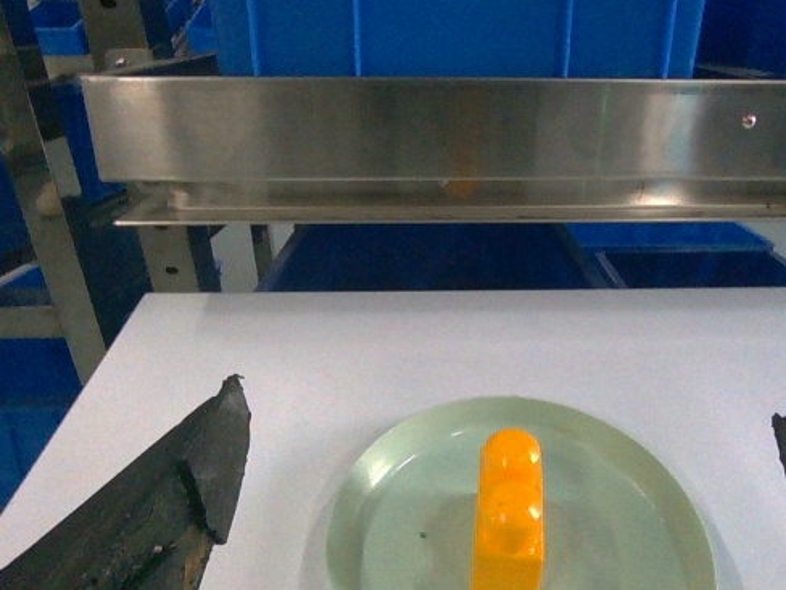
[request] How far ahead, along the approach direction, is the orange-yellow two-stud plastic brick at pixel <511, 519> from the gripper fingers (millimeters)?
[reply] Around 110 mm forward.
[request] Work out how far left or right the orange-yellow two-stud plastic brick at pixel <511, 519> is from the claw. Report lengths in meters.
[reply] From here, 0.019 m right.
